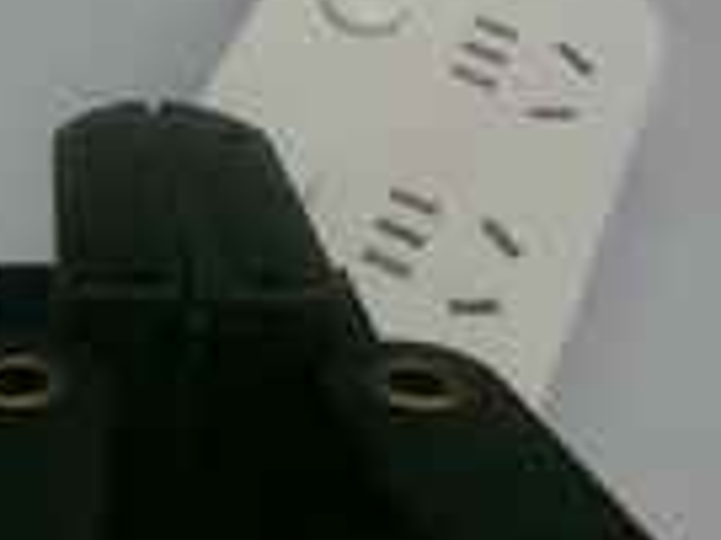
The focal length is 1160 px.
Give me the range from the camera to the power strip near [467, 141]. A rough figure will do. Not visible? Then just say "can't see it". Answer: 20 cm
